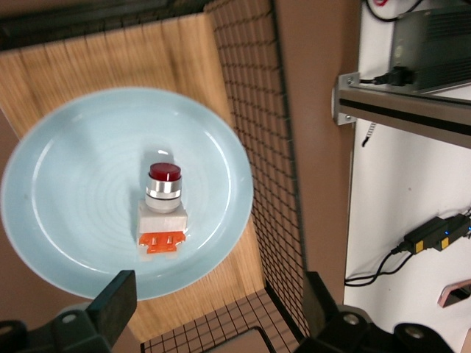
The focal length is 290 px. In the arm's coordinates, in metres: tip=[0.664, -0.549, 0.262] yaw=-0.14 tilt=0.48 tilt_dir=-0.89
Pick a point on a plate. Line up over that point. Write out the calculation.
Plate: at (76, 174)
Spot straight below the gripper: (189, 219)
Error right in the image: about -0.078 m
Error up in the image: about 0.043 m
Image right, in the arm's axes = (cos(yaw), sin(yaw)) = (cos(-0.14), sin(-0.14)) = (0.990, -0.140)
Image up, in the arm's axes = (-sin(yaw), cos(yaw)) = (0.140, 0.990)
Move = error right * image right + error up * image up = -0.078 * (0.990, -0.140) + 0.043 * (0.140, 0.990) = (-0.071, 0.053) m
Target = tip + move = (0.664, -0.549) + (-0.071, 0.053) = (0.593, -0.496) m
Length of the move = sqrt((-0.071)^2 + 0.053^2) = 0.089 m
Lined up already (within 0.02 m)? 0.089 >= 0.02, so no
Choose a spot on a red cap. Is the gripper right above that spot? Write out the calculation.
Red cap: at (163, 172)
Spot straight below the gripper: (189, 219)
Error right in the image: about -0.016 m
Error up in the image: about 0.042 m
Image right, in the arm's axes = (cos(yaw), sin(yaw)) = (cos(-0.14), sin(-0.14)) = (0.990, -0.140)
Image up, in the arm's axes = (-sin(yaw), cos(yaw)) = (0.140, 0.990)
Move = error right * image right + error up * image up = -0.016 * (0.990, -0.140) + 0.042 * (0.140, 0.990) = (-0.010, 0.044) m
Target = tip + move = (0.664, -0.549) + (-0.010, 0.044) = (0.654, -0.505) m
Length of the move = sqrt((-0.010)^2 + 0.044^2) = 0.045 m
Lined up (within 0.02 m)? 0.045 >= 0.02, so no
